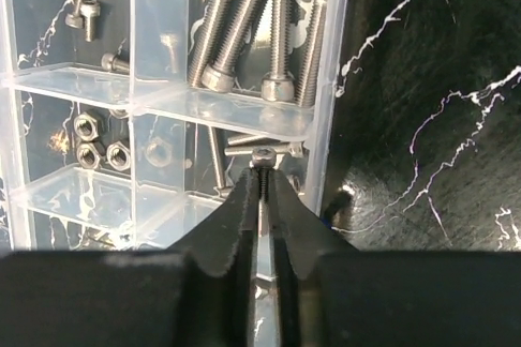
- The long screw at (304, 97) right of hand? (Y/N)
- Y
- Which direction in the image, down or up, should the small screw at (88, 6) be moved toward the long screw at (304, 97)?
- down
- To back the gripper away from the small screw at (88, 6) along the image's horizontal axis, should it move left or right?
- right
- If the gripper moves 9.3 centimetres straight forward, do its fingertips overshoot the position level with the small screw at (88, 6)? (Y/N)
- Y
